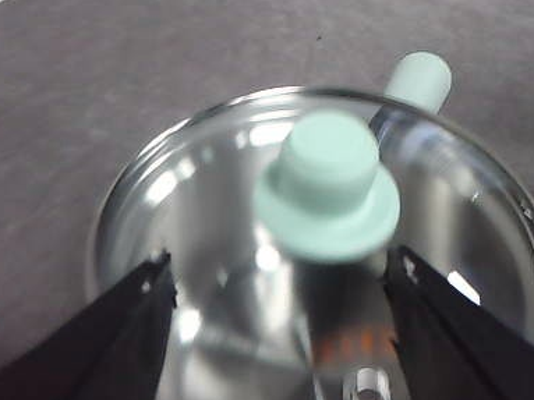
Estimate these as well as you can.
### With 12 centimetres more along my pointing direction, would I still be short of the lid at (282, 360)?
No

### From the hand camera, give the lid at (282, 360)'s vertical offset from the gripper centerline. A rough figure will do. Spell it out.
Nine centimetres down

